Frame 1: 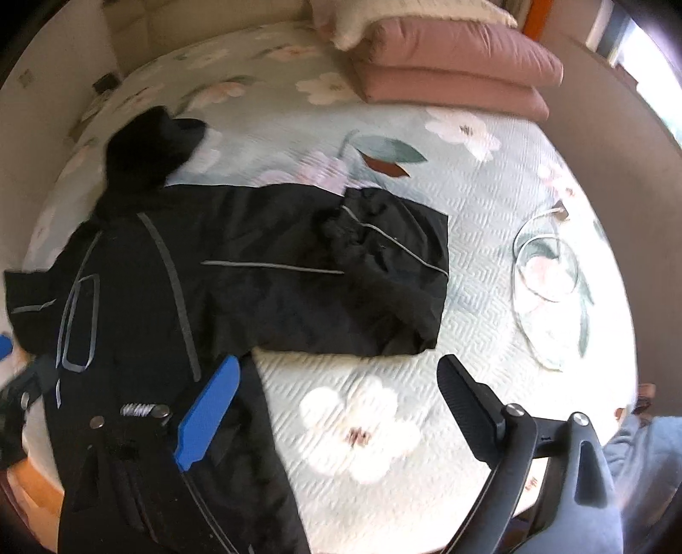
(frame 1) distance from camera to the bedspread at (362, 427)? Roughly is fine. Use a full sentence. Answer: Relative to the camera, the bedspread at (362, 427) sits at a depth of 0.29 meters.
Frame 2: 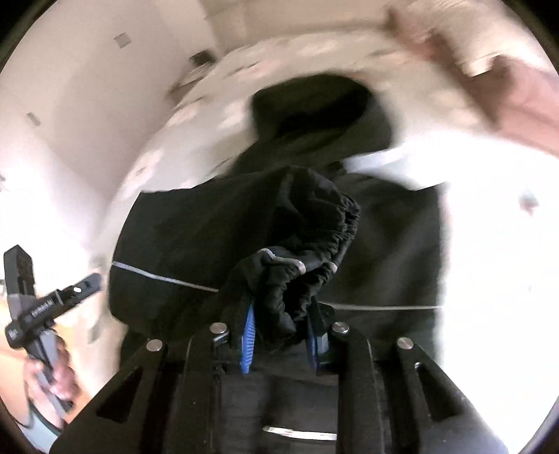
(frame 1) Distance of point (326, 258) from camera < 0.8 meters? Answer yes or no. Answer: Yes.
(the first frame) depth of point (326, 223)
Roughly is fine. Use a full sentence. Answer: The distance from the camera to point (326, 223) comes out to 0.31 meters.
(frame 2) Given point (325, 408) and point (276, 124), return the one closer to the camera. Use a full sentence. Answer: Point (325, 408) and point (276, 124) differ in depth, and the closer of them is point (325, 408).
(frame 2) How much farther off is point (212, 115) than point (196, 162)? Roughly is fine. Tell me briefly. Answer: The range offset of point (212, 115) beyond point (196, 162) is 0.12 meters.
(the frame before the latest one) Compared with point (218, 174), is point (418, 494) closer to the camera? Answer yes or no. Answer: Yes.
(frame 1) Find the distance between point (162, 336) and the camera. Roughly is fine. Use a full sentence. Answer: As far as I can tell, point (162, 336) is 0.30 meters from the camera.
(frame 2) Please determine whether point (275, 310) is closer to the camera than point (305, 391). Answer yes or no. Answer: Yes.
